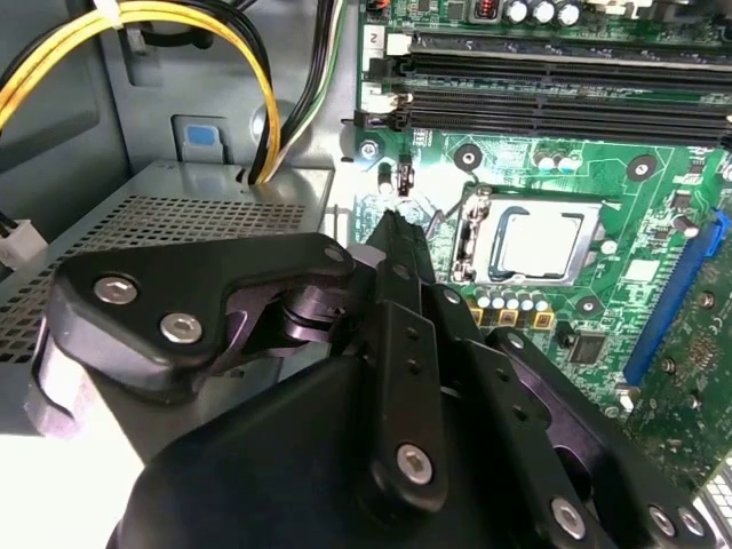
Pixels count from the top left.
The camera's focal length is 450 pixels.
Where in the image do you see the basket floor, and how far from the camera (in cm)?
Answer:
basket floor not found
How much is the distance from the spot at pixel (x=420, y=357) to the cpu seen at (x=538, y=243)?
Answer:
14.6 cm
